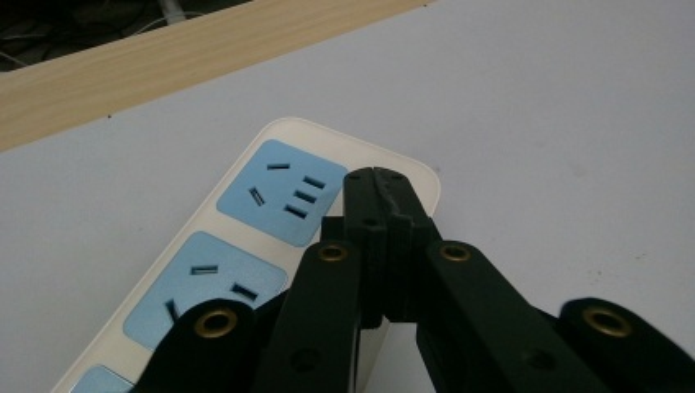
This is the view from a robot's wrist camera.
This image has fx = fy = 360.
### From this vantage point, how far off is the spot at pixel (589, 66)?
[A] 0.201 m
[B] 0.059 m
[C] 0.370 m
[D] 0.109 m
[A]

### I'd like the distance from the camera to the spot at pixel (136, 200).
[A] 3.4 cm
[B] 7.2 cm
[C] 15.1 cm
[C]

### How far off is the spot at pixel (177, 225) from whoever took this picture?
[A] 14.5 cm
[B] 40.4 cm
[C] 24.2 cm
[A]

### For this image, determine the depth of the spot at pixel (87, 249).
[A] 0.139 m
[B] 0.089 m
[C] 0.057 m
[A]

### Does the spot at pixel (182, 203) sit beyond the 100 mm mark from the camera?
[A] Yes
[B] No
[A]

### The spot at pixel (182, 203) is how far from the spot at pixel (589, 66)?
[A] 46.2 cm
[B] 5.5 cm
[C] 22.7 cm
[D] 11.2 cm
[C]

